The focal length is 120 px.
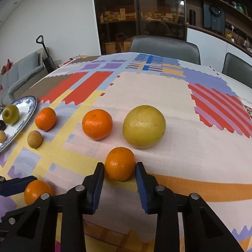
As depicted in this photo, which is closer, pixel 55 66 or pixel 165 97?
pixel 165 97

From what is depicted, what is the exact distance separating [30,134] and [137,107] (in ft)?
0.535

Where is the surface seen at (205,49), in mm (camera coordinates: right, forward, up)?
(677, 688, 664)

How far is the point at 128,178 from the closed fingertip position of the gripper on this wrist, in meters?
0.016

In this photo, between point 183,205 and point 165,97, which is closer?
point 183,205

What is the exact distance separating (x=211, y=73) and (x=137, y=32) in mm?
861

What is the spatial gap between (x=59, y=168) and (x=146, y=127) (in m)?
0.117

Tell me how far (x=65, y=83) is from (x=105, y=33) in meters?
1.077

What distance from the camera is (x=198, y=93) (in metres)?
0.245

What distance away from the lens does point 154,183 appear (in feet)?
0.274

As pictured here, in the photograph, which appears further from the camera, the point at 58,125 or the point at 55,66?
the point at 55,66

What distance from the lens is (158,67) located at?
361mm

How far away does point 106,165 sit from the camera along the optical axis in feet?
0.360

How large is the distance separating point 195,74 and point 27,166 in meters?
0.507

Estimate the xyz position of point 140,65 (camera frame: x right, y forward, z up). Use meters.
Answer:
(0.052, 0.375, 0.208)

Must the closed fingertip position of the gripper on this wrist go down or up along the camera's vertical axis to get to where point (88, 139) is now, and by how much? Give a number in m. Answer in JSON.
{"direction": "up", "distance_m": 0.026}

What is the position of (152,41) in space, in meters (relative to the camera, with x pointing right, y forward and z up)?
(0.144, 0.492, 0.438)

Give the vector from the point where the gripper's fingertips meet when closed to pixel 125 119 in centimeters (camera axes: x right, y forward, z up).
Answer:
(0.5, 0.8, 5.2)

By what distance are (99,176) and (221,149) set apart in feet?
0.570

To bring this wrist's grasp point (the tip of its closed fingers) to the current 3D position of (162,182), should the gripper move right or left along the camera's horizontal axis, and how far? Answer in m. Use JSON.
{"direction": "right", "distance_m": 0.046}

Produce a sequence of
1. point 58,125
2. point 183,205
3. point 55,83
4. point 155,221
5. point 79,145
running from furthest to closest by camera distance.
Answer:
point 55,83, point 58,125, point 79,145, point 155,221, point 183,205

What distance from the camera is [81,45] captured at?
1.322m

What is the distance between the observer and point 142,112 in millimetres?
125

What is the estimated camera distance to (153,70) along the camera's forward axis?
34.0 centimetres

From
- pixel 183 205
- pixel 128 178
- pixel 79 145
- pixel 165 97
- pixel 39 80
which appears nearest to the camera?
pixel 183 205

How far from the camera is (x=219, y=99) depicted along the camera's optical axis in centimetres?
23.0

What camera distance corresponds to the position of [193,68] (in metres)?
0.393
